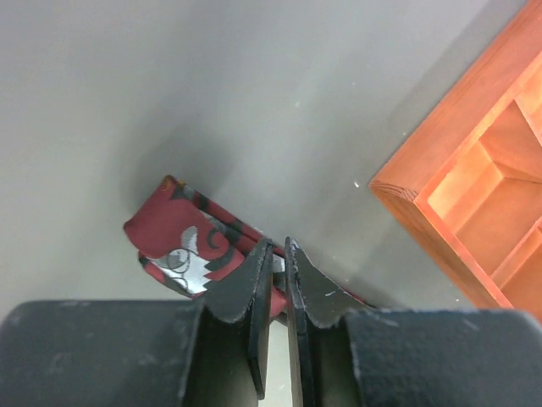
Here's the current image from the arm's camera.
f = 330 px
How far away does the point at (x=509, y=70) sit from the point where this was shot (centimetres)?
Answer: I'd estimate 19.7 cm.
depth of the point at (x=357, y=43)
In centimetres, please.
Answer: 20.5 cm.
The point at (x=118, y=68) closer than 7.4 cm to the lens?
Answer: nope
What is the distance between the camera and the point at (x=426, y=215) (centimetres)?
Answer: Estimated at 18.9 cm.
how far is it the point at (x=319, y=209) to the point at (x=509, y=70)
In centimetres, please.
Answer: Somewhere around 14.2 cm.
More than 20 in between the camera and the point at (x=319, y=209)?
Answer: nope
